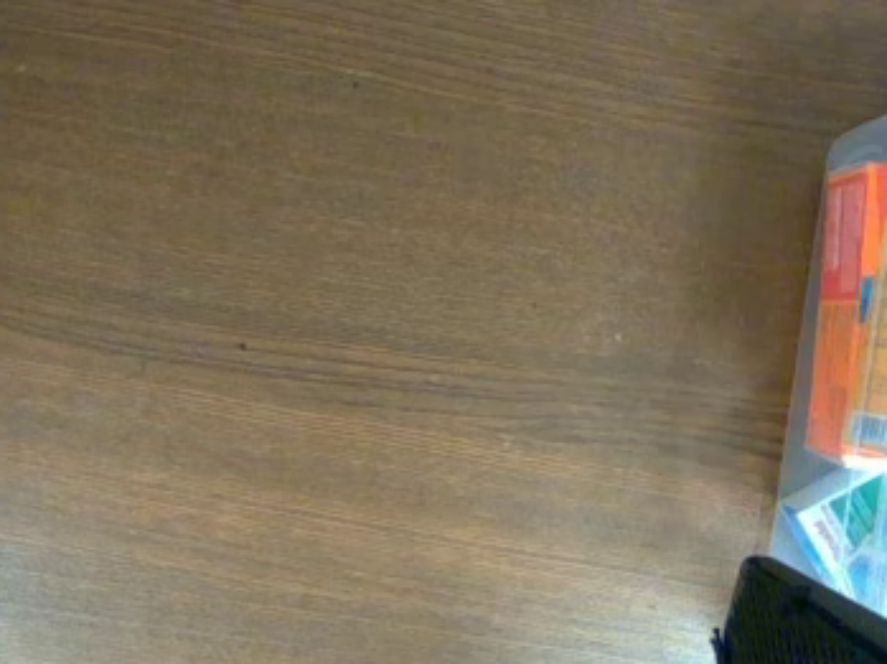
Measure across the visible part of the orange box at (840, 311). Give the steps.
Physical size ≈ 14.4 cm
Edge pixels: (821, 451), (861, 167)
Apparent size = √((861 - 821)² + (451 - 167)²) = 287 px
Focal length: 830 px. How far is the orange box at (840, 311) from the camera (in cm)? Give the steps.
Distance = focal length · physical size / apparent size = 830 · 14.4 / 287 = 41.6 cm
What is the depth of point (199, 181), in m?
0.448
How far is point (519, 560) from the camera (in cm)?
44.4
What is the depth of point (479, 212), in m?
0.447
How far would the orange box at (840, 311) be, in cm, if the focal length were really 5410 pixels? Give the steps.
Distance = focal length · physical size / apparent size = 5410 · 14.4 / 287 = 271.4 cm
